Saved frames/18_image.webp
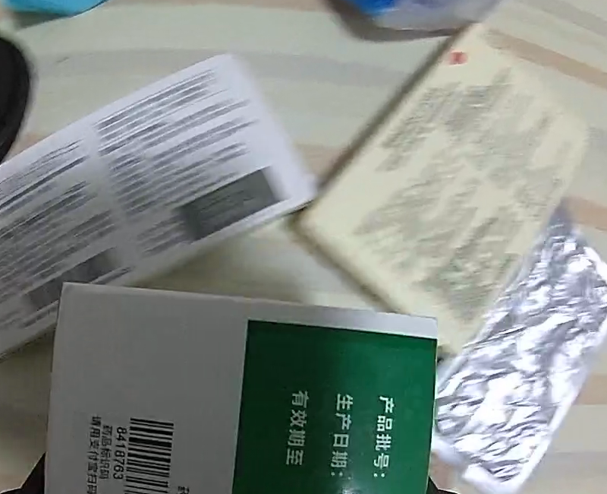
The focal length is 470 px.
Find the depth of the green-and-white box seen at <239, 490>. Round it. Around 7 cm.
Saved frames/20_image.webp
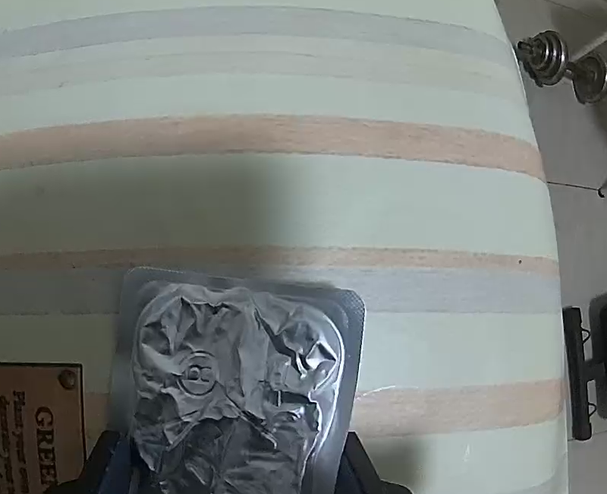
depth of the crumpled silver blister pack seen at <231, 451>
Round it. Around 10 cm.
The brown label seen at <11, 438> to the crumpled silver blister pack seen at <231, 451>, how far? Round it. Around 7 cm.
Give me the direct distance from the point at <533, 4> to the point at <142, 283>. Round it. Around 144 cm.
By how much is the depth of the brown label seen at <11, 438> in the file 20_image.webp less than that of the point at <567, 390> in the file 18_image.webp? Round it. 7 cm.
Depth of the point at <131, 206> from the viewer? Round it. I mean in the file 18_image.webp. Around 17 cm.
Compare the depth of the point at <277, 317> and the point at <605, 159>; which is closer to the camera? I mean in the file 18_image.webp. The point at <277, 317>.
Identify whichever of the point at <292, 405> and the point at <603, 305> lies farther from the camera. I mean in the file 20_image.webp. The point at <603, 305>.
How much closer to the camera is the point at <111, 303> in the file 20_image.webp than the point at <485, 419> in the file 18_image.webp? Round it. 5 cm.
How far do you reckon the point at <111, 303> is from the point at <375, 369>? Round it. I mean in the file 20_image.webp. Around 8 cm.
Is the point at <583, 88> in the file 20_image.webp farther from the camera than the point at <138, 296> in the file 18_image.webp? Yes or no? Yes.
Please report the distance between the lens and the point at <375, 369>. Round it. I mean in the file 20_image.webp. Around 13 cm.
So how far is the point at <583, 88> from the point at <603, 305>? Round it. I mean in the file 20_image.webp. Around 57 cm.
